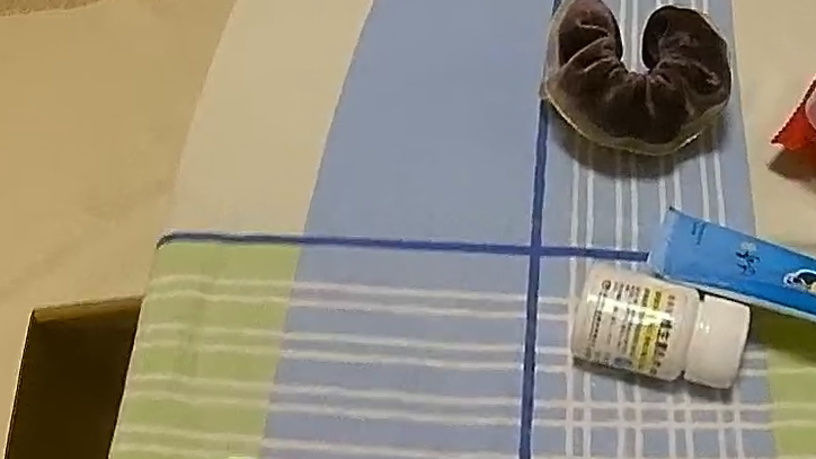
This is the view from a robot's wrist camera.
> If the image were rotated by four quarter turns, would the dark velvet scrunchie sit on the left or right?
right
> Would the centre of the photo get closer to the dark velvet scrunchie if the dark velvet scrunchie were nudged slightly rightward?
no
